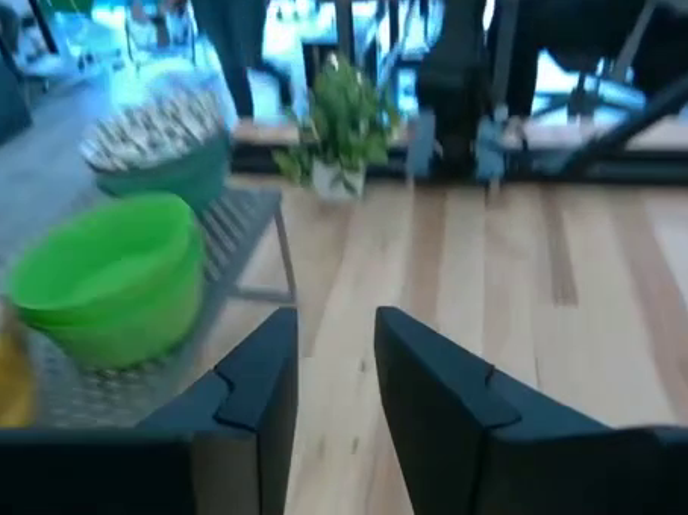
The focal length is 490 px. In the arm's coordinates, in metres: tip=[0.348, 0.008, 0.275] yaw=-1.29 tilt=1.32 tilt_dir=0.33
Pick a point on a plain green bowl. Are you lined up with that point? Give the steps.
Plain green bowl: at (100, 259)
Going straight down, the gripper lands: below the image
Error right in the image ~ -0.167 m
Error up in the image ~ 0.198 m
Image right, in the arm's axes = (cos(yaw), sin(yaw)) = (cos(-1.29), sin(-1.29)) = (0.277, -0.961)
Image up, in the arm's axes = (-sin(yaw), cos(yaw)) = (0.961, 0.277)
Move = error right * image right + error up * image up = -0.167 * (0.277, -0.961) + 0.198 * (0.961, 0.277) = (0.144, 0.215) m
Target = tip + move = (0.348, 0.008) + (0.144, 0.215) = (0.492, 0.223) m
Distance to move = sqrt(0.144**2 + 0.215**2) = 0.259 m
Lined up (within 0.02 m)? 0.259 >= 0.02, so no
